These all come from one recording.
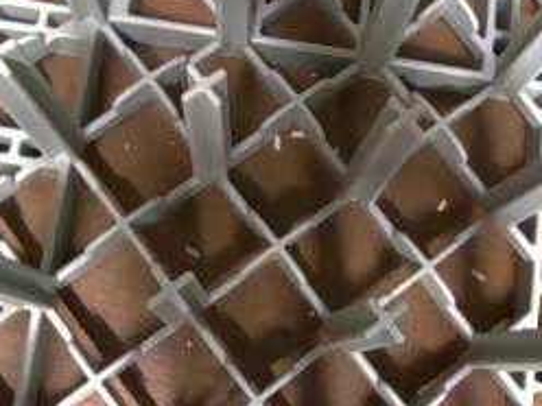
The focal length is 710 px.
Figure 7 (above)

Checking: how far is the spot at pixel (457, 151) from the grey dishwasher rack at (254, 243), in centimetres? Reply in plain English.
~8 centimetres
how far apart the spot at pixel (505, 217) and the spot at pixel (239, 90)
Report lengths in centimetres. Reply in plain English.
Looks like 11 centimetres.
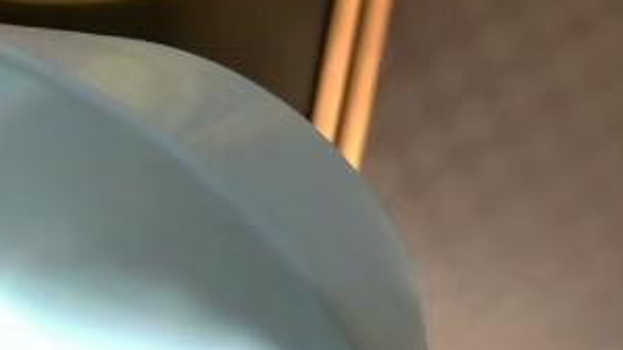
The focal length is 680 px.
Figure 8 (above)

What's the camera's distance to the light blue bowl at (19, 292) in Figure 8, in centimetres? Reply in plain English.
The depth is 13 centimetres.
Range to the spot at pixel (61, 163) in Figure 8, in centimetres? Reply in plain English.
Roughly 12 centimetres from the viewpoint.
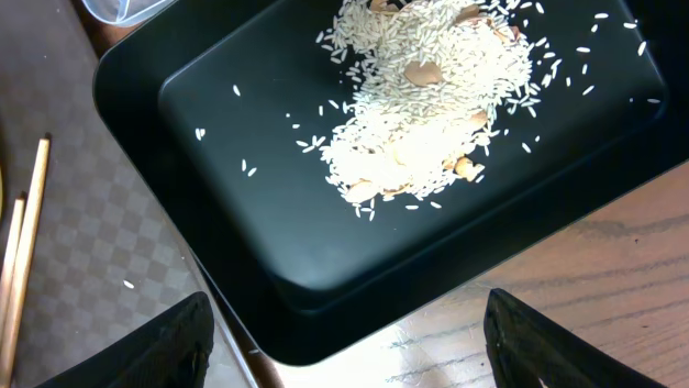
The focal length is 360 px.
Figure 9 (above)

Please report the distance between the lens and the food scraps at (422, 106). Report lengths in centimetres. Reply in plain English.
That's 19 centimetres.
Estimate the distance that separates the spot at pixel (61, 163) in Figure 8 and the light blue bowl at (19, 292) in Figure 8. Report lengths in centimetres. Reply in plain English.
Best guess: 3 centimetres.
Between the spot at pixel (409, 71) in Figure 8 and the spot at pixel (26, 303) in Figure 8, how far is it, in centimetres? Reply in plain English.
Best guess: 13 centimetres.
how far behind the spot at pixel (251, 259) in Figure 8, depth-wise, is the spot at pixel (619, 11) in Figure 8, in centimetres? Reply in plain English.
Roughly 9 centimetres farther from the camera.
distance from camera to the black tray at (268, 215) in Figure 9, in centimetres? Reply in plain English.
Maybe 22 centimetres.
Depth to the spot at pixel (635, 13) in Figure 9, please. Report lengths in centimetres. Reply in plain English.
19 centimetres.
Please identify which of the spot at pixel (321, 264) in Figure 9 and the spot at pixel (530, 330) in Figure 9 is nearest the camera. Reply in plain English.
Closer: the spot at pixel (530, 330) in Figure 9
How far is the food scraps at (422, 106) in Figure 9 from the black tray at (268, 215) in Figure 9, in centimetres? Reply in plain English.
Somewhere around 11 centimetres.
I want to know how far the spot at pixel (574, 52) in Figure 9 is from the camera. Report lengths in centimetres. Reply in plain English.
Approximately 19 centimetres.
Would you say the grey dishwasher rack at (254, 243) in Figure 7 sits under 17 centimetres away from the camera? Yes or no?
no
